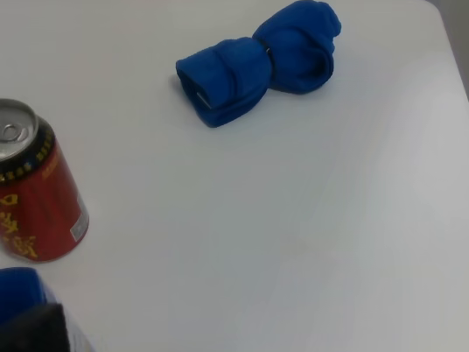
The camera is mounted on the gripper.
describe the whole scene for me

A white tabletop seen from above, with a knotted or bunched blue cloth near the top and a red drink can at the left edge. In the bottom left corner there's a blue and white object, partly covered by something dark and blurry. The rest of the table is empty.

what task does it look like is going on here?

probably tabletop pick and place

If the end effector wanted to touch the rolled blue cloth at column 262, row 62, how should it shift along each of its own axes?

Left by 0.7 in, up by 0.5 in and forward by 16.0 in

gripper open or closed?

can't tell, only a dark blurry part shows in the corner

